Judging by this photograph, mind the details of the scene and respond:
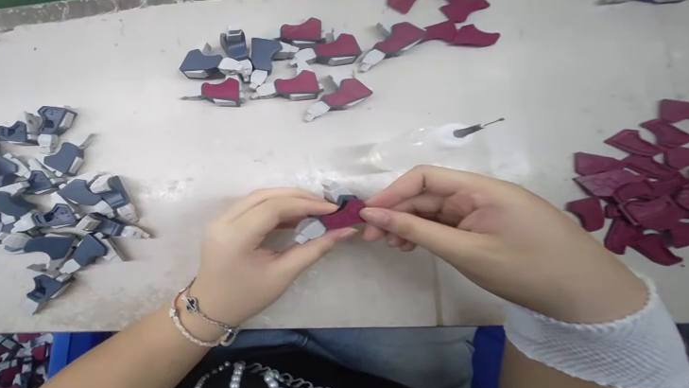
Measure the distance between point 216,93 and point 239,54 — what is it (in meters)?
0.051

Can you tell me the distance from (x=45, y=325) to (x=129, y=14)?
16.29 inches

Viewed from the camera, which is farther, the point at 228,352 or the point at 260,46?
the point at 228,352

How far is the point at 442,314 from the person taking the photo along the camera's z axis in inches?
12.00

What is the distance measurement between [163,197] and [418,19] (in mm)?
314

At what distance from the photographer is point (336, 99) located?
0.267m

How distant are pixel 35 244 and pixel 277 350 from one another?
11.43 inches

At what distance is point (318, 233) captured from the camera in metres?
0.213

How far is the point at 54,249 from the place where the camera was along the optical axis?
0.187 meters

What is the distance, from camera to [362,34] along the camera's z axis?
0.965 ft

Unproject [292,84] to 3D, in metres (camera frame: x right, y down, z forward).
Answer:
(-0.042, -0.124, 0.254)

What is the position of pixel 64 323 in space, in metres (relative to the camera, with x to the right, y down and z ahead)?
(-0.244, 0.164, 0.205)

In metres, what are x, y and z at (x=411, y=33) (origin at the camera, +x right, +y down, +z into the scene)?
(0.053, -0.181, 0.288)

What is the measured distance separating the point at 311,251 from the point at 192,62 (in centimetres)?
23.0

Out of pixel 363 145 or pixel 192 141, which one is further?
pixel 363 145

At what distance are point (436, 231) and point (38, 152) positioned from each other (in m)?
0.328

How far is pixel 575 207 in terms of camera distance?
33.4 centimetres

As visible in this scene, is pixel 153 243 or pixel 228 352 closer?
pixel 153 243

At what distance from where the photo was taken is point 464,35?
314 millimetres

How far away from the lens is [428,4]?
1.010 feet

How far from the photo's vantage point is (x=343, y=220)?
220 mm
